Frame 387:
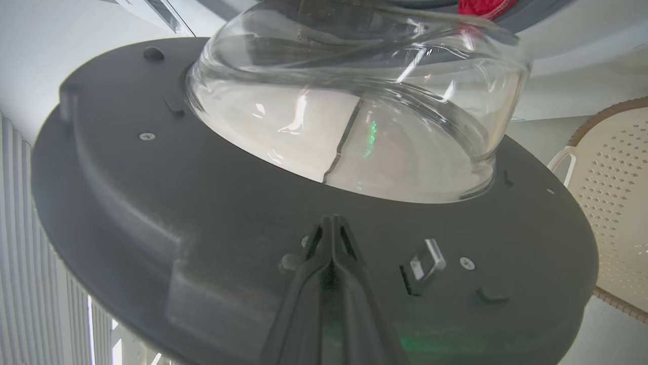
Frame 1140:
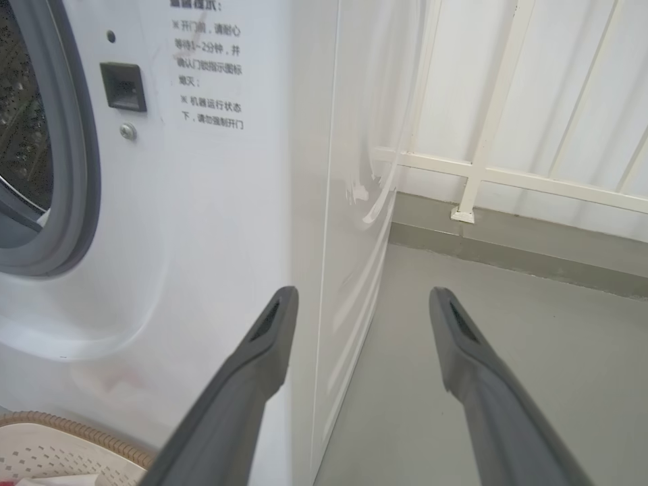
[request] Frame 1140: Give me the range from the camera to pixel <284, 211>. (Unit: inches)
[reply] 6.3 inches
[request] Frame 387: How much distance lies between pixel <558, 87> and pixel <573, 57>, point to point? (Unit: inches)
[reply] 2.9 inches
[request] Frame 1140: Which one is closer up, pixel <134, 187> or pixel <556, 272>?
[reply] Pixel <134, 187>
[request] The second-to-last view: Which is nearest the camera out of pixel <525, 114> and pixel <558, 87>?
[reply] Pixel <558, 87>
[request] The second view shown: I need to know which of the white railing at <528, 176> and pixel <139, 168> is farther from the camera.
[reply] The white railing at <528, 176>
